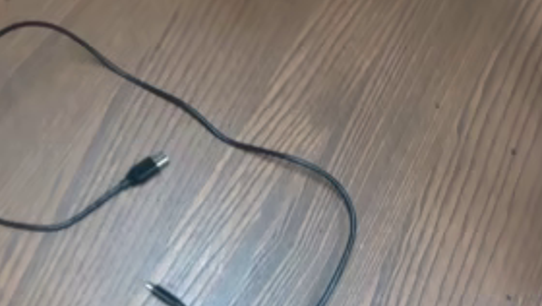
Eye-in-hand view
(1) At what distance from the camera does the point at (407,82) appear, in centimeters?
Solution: ~60 cm
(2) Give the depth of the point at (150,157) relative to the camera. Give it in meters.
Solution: ~0.56 m
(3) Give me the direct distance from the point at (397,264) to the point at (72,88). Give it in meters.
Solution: ~0.34 m
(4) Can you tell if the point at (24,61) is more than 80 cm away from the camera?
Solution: Nope
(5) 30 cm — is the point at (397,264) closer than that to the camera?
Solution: Nope
